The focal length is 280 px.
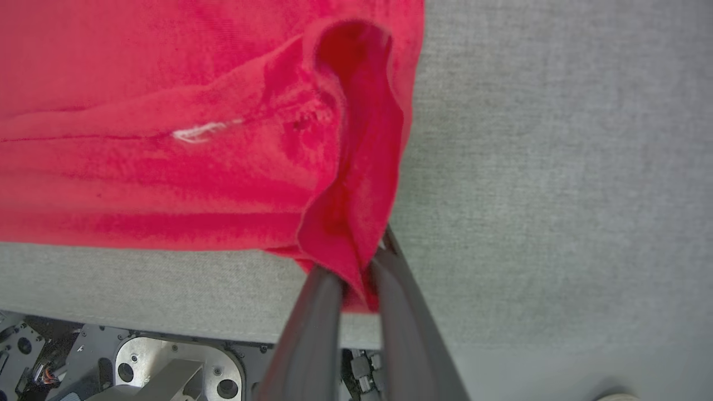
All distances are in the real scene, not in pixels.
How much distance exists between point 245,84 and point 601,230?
0.498 ft

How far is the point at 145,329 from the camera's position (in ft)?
0.432

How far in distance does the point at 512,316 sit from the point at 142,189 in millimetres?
164

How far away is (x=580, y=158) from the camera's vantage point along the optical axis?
0.104 m

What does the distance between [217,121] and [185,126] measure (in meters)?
0.013

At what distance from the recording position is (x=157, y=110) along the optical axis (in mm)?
98

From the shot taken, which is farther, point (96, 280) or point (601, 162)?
point (96, 280)

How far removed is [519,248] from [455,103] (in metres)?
0.065

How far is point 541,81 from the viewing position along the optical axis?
100mm

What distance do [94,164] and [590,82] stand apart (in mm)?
196

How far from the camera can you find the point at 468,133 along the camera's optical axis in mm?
104

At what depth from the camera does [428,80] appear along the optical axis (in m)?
0.100

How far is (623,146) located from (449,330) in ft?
0.340

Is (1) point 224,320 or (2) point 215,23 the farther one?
(1) point 224,320

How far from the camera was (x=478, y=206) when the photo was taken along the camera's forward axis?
0.109m

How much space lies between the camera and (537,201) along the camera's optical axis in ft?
0.354

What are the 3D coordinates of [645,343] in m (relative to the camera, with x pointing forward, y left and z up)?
(0.118, -0.136, -0.068)

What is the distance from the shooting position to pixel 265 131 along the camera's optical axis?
0.099 m

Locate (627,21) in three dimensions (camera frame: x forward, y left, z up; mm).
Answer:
(95, -103, 66)

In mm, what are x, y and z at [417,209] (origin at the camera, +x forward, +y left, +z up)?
(109, -25, -5)

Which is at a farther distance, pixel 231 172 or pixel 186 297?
pixel 186 297
